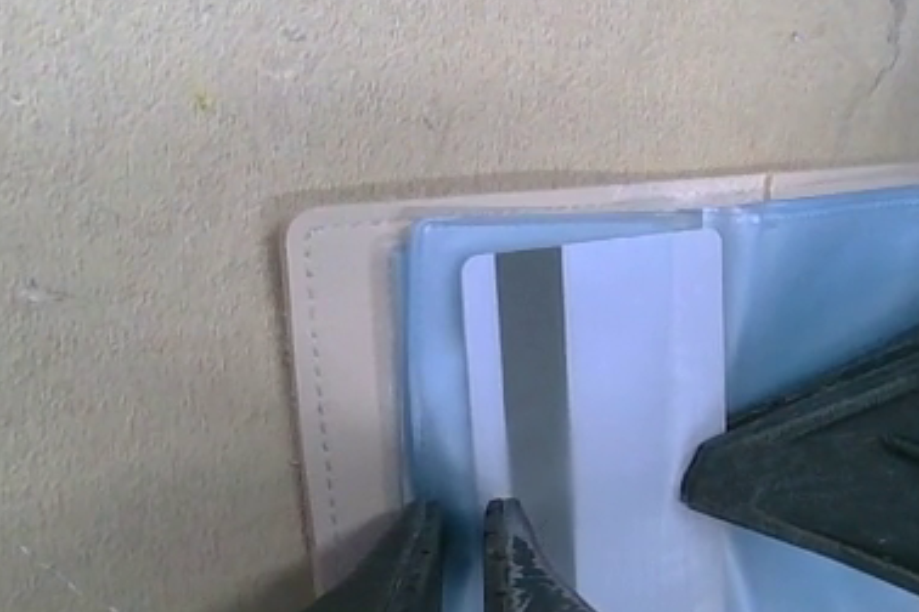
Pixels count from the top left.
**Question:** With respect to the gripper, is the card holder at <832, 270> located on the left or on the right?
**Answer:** Right!

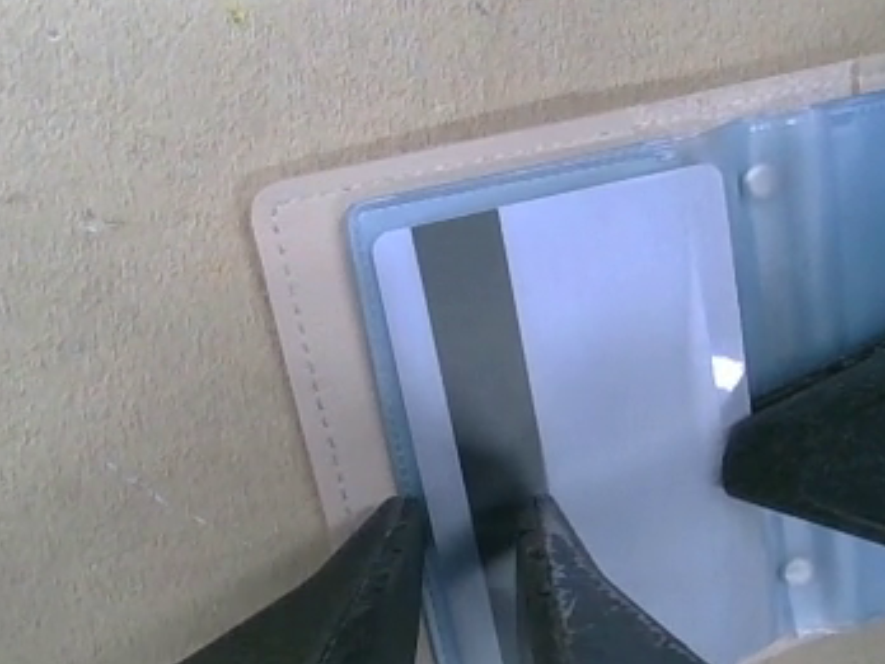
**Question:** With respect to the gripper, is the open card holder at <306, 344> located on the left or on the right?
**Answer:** Left!

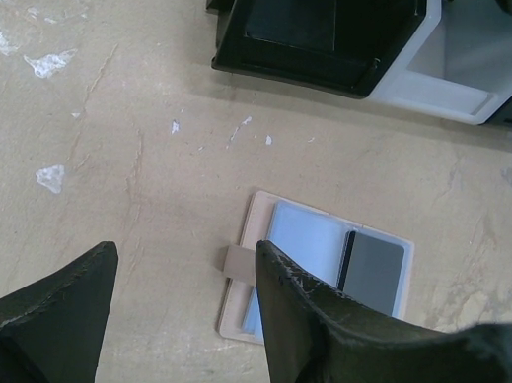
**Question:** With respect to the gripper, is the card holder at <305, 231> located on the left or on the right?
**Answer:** Right!

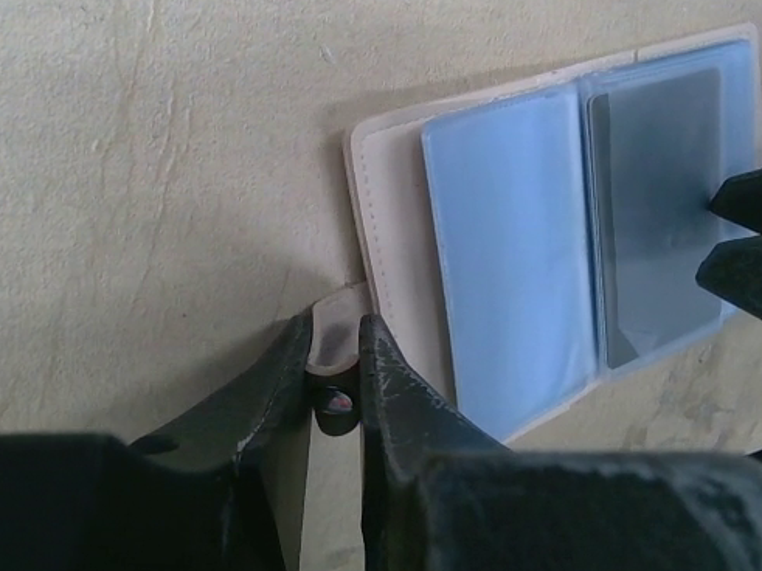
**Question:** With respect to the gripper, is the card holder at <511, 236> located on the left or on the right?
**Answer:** Right!

